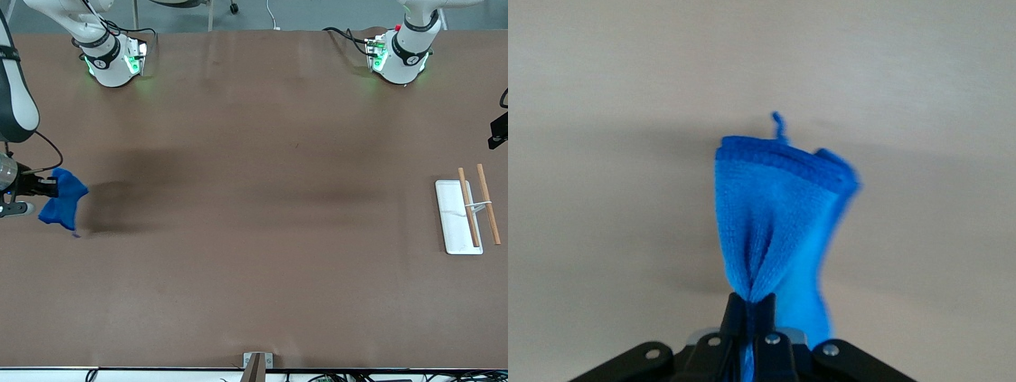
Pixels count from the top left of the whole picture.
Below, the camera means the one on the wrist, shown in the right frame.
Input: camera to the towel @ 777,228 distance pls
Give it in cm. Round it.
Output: That's 15 cm.
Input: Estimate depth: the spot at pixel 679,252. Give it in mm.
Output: 376 mm from the camera.
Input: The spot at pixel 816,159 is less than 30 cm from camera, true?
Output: Yep
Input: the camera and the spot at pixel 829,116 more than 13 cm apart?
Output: Yep
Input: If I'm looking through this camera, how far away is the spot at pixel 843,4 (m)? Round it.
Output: Somewhere near 0.30 m.
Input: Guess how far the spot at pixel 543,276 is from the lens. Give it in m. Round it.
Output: 0.41 m, roughly.
